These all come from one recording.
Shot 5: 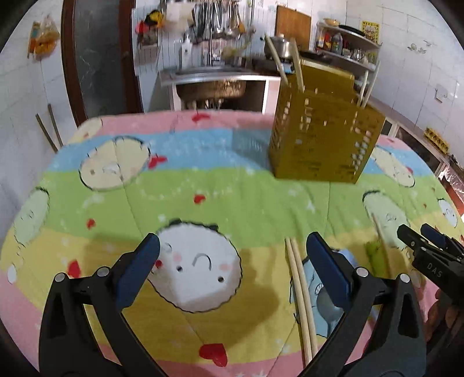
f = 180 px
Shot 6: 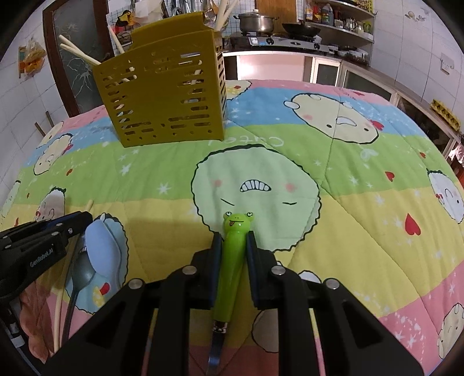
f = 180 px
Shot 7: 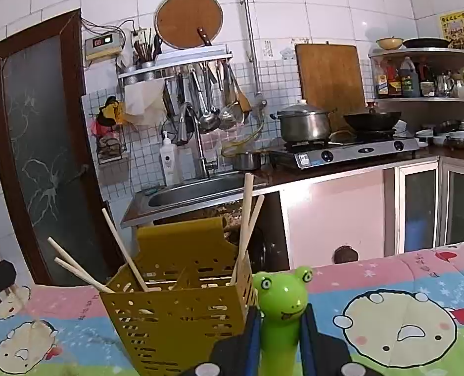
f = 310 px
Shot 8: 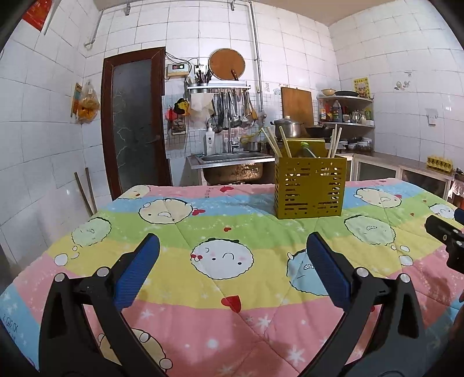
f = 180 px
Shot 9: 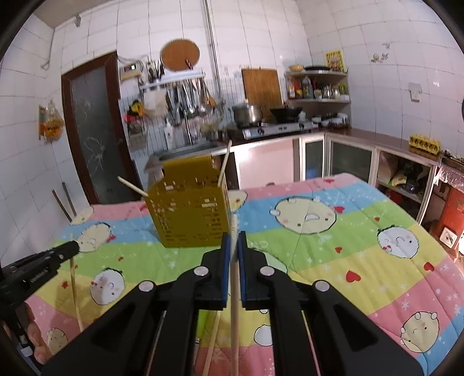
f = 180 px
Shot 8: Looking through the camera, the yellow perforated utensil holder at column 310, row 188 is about 13.4 inches away.
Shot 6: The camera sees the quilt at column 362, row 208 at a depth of 5.1 inches.
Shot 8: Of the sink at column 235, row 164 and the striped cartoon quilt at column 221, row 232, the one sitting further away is the sink.
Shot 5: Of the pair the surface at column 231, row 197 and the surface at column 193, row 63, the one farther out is the surface at column 193, row 63.
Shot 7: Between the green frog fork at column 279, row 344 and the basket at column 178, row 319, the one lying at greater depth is the basket.
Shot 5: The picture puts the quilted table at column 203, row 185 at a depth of 8.9 inches.
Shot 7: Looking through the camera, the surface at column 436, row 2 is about 59.9 inches away.
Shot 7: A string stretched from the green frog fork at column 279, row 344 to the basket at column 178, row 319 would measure 7.6 inches.
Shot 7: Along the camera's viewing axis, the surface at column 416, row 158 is 51.3 inches out.
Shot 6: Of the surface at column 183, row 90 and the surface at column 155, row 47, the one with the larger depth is the surface at column 183, row 90.
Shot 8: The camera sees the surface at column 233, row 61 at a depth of 58.2 inches.
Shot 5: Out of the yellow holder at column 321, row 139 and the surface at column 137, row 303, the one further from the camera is the yellow holder at column 321, row 139.
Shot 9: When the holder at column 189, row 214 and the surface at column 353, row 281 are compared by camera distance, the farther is the holder at column 189, row 214.
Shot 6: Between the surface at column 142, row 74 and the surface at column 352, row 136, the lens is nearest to the surface at column 142, row 74.
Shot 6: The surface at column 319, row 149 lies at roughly 7.1 inches from the camera.
